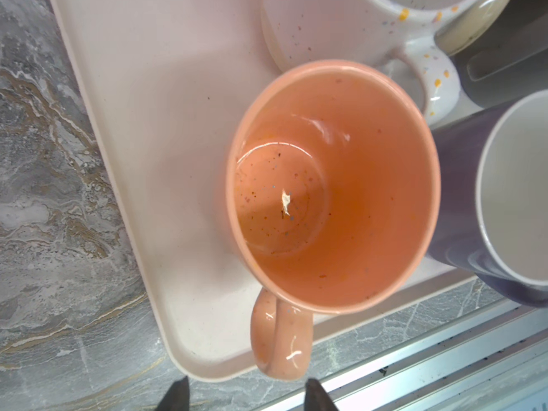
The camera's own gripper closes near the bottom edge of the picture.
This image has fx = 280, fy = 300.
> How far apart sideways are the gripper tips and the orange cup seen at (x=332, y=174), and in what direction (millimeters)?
56 mm to the right.
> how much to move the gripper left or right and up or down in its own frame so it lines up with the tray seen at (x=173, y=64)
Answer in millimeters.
45 mm to the left and 97 mm up.
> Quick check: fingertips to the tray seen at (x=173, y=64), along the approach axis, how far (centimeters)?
Approximately 15 cm.
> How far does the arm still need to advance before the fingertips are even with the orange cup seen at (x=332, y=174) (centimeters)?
Approximately 11 cm.
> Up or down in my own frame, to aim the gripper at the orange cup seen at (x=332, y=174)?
Up.
